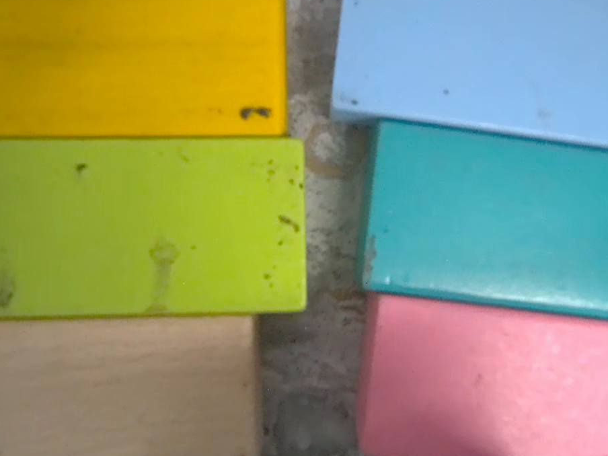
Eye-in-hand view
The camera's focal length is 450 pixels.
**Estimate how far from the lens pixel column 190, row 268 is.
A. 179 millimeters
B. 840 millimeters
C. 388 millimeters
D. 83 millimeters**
D

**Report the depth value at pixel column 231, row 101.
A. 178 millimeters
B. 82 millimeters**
B

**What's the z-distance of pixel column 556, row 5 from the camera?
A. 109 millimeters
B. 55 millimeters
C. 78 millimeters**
C

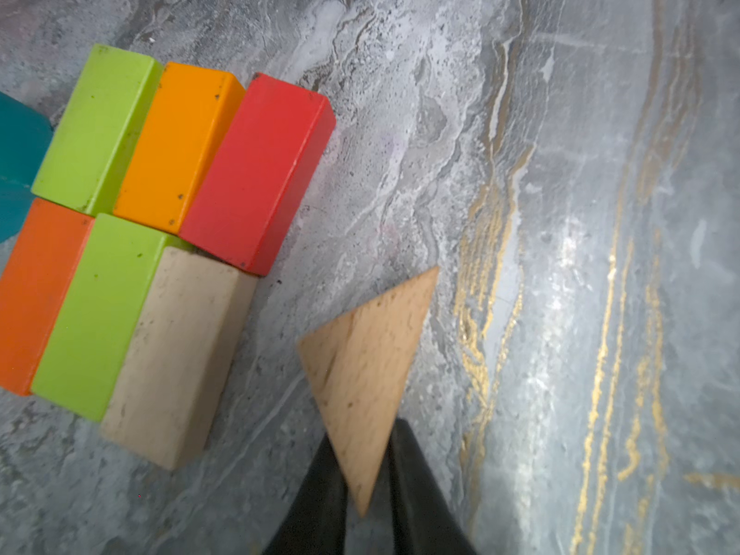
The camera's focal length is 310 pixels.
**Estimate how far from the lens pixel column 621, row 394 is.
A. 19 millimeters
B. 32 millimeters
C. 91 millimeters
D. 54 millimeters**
C

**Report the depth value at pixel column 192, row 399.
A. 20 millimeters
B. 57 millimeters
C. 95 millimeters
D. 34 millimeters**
C

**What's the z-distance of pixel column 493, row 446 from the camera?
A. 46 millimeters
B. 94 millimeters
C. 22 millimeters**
B

